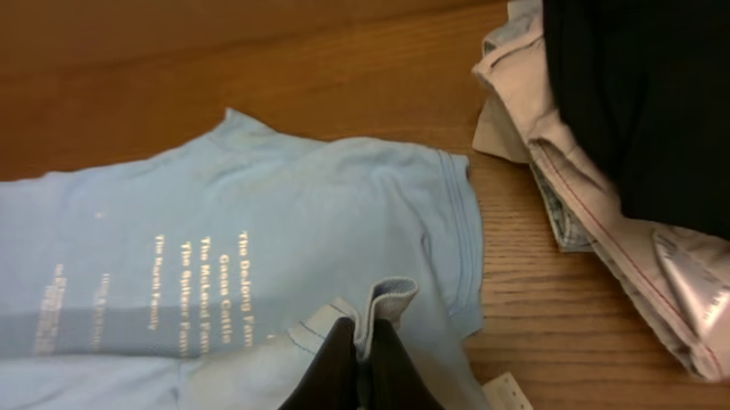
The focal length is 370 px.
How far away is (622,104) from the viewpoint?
172 millimetres

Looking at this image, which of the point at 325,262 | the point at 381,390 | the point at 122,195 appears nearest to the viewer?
the point at 381,390

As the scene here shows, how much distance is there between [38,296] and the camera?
0.374m

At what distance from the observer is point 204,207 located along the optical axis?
35.7 centimetres

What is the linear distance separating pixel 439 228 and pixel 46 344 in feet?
1.270

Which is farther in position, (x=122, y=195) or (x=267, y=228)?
(x=122, y=195)

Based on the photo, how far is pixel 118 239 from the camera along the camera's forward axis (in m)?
0.372

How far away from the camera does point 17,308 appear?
14.80 inches

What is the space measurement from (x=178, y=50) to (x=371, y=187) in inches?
12.06

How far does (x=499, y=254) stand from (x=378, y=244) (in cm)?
9.2

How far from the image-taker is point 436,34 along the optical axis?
0.355 meters

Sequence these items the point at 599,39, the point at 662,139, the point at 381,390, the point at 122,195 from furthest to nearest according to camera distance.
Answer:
the point at 122,195
the point at 599,39
the point at 662,139
the point at 381,390

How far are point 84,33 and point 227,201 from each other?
0.909 feet

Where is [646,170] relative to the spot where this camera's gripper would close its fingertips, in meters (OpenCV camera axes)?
(0.124, -0.049, 0.065)

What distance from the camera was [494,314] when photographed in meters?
0.262

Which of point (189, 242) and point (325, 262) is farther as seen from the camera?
point (189, 242)

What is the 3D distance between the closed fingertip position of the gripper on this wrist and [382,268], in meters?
0.198

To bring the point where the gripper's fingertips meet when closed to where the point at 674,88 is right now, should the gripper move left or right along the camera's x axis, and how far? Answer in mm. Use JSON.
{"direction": "right", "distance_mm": 134}

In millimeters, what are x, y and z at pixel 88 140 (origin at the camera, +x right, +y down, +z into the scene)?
(-323, -74, 433)

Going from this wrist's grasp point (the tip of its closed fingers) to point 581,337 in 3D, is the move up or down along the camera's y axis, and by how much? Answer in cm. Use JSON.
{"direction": "down", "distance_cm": 5.4}

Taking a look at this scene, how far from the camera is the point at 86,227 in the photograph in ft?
1.275

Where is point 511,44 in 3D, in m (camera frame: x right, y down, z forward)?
(0.099, -0.104, 0.242)

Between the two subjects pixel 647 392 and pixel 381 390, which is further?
pixel 647 392

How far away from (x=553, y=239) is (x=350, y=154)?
0.585ft

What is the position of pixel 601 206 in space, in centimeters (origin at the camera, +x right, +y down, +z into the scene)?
(13.7, 0.2, 21.0)

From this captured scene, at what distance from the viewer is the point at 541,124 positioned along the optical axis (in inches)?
8.43

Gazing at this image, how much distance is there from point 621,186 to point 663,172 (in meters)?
0.018
